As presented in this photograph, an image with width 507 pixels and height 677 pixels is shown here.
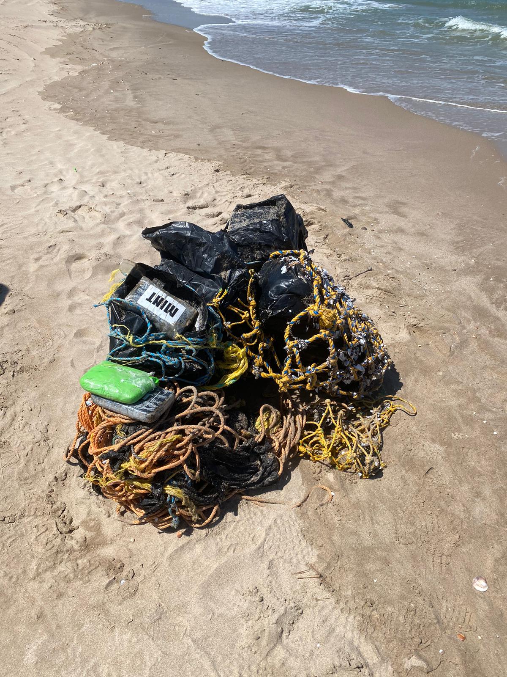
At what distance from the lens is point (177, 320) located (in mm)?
2664

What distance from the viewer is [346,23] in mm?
15609

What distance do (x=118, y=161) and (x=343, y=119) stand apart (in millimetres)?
4357

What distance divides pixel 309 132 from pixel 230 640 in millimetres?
7487

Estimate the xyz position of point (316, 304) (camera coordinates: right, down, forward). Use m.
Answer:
(0.38, -0.21, 2.78)

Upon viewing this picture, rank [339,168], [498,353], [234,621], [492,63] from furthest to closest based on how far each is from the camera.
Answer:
[492,63]
[339,168]
[498,353]
[234,621]

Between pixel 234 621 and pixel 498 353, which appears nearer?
pixel 234 621

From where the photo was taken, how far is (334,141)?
743 cm

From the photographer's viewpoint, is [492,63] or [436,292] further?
[492,63]

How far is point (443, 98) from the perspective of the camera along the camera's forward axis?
9.24 metres

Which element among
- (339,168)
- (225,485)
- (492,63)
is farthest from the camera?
(492,63)

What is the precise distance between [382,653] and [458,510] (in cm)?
94

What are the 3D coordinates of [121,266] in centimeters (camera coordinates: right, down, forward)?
(-82, -44, 282)

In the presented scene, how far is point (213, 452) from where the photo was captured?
259cm

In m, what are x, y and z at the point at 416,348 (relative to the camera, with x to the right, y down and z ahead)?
(1.34, 0.08, 3.76)

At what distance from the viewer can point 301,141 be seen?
24.2 ft

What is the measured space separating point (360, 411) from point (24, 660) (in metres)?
2.31

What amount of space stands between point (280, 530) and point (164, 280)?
162cm

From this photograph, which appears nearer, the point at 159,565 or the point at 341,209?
the point at 159,565

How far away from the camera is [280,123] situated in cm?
802

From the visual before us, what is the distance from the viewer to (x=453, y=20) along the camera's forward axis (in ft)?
50.7

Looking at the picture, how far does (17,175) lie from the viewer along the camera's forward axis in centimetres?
557

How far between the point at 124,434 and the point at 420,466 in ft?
6.04
